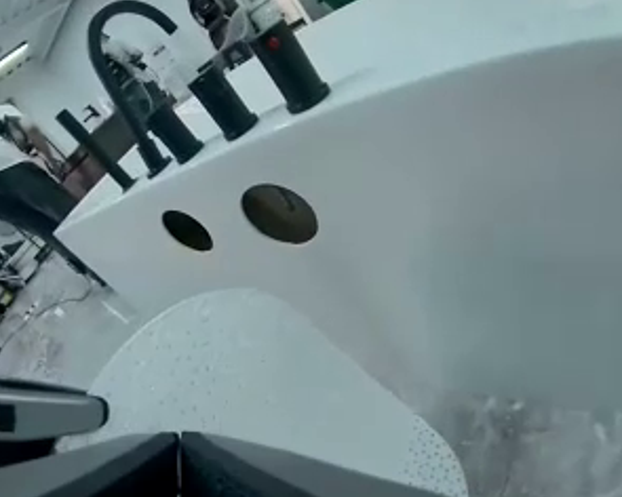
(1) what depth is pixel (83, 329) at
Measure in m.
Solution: about 1.484 m
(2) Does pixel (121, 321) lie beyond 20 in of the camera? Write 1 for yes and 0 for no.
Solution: 1
